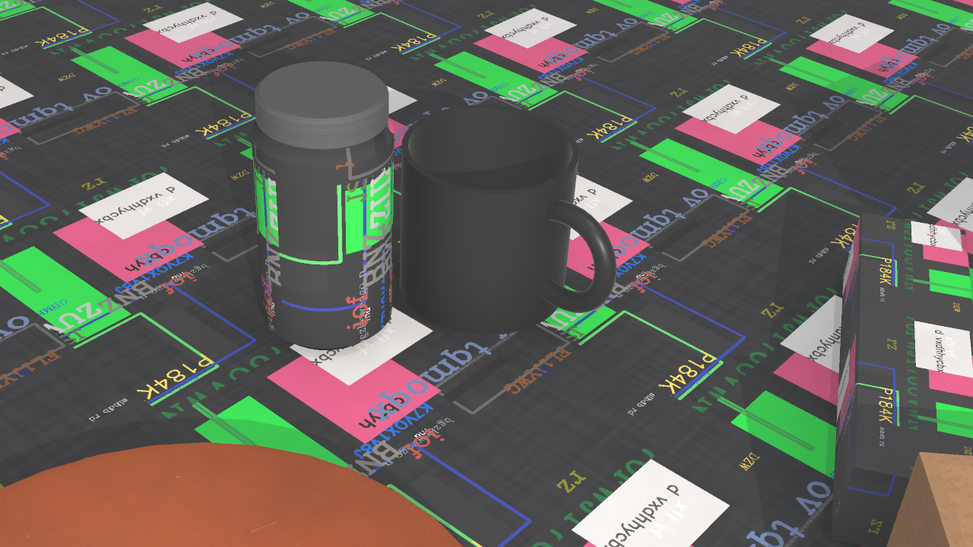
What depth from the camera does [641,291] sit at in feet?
2.06

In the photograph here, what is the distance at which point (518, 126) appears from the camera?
2.018 feet

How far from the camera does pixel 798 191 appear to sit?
716 mm

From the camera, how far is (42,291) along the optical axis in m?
0.60

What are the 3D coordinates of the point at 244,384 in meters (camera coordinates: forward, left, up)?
(0.556, 0.107, -0.049)

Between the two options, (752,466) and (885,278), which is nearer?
(752,466)

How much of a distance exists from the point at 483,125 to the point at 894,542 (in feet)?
0.92

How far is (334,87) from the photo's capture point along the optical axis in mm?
529

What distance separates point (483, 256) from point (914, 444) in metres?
0.20

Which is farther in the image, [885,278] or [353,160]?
[885,278]

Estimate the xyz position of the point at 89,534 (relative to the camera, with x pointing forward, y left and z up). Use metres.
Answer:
(0.467, 0.147, -0.097)

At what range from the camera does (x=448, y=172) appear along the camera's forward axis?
2.058ft

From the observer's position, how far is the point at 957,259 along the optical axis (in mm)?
593

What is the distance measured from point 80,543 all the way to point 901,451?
31.1 cm

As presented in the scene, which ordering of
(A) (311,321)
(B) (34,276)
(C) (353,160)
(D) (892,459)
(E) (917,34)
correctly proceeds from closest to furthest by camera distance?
1. (D) (892,459)
2. (C) (353,160)
3. (A) (311,321)
4. (B) (34,276)
5. (E) (917,34)

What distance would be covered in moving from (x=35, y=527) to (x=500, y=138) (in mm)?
284

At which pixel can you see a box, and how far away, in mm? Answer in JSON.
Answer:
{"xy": [899, 368], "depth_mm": 524}

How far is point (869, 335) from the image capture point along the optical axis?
1.775 feet
